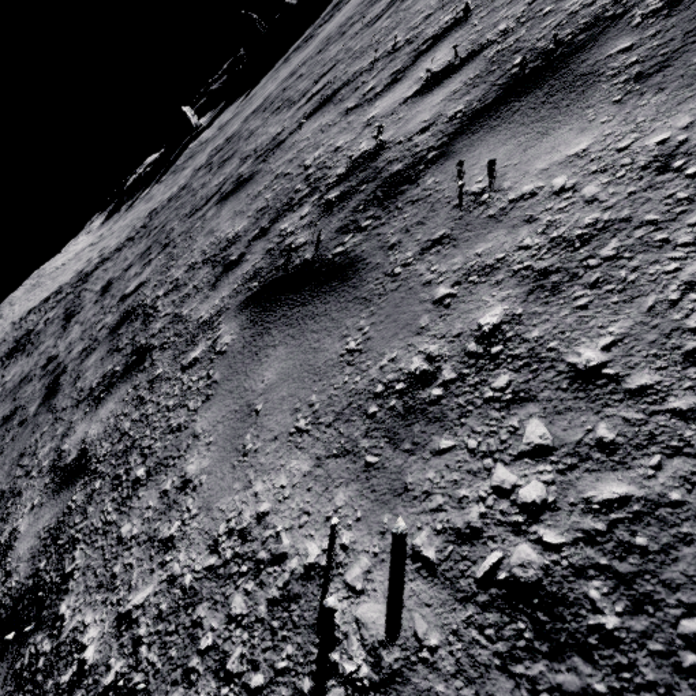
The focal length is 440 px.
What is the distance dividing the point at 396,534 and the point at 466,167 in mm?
1651

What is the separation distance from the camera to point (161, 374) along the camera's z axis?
345 cm

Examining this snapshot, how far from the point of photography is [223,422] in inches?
88.7

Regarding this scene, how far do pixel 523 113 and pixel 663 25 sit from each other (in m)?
0.57

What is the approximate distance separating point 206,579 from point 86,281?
54.0ft

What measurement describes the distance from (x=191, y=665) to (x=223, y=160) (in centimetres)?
1066

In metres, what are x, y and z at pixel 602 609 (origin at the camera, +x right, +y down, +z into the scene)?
(0.45, 0.46, 0.80)

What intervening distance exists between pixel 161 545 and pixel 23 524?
2.52 m

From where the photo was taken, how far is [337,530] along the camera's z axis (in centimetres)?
134

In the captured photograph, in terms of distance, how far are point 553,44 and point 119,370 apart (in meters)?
4.51

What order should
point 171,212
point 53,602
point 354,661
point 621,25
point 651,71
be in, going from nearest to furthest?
point 354,661, point 651,71, point 621,25, point 53,602, point 171,212

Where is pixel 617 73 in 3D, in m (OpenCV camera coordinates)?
(1.07, -1.09, 1.61)

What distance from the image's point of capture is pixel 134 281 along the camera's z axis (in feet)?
25.5

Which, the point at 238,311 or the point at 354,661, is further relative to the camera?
the point at 238,311

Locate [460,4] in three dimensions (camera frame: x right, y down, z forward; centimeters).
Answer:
(107, -327, 386)

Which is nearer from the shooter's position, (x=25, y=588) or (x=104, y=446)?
(x=25, y=588)

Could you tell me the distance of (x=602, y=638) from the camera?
782mm

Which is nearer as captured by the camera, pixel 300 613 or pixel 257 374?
pixel 300 613

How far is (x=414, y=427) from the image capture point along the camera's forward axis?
134 centimetres

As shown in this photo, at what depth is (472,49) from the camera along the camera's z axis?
290 cm

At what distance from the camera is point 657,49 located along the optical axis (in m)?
1.53

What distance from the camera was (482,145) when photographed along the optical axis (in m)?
2.01

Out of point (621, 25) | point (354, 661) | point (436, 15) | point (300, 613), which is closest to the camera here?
point (354, 661)
